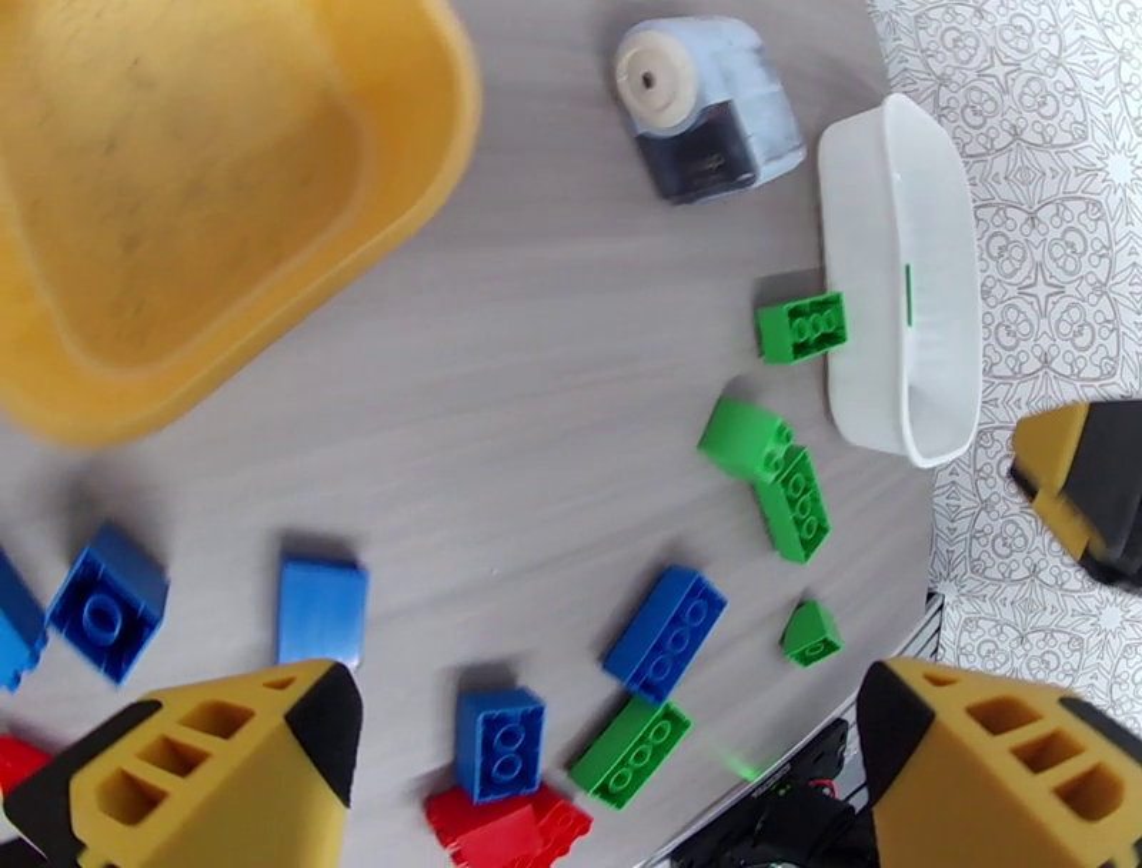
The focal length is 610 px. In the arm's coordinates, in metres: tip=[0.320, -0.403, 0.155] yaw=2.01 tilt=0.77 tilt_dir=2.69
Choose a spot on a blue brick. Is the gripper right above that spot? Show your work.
Blue brick: pixel (320, 610)
Going straight down, the gripper lands at: (357, 545)
Offset right in the image ≈ -0.020 m
Offset up in the image ≈ -0.018 m
Image right, in the arm's axes = (cos(yaw), sin(yaw)) = (cos(2.01), sin(2.01)) = (-0.425, 0.905)
Image up, in the arm's axes = (-sin(yaw), cos(yaw)) = (-0.905, -0.425)
Move = offset right × image right + offset up × image up = -0.020 × (-0.425, 0.905) + (-0.018) × (-0.905, -0.425) = (0.025, -0.010) m
New position = tip + move = (0.320, -0.403) + (0.025, -0.010) = (0.345, -0.413) m
Length of the move = √(0.025² + (-0.010)²) = 0.027 m
Lined up (within 0.02 m)? 0.027 ≥ 0.02, so no
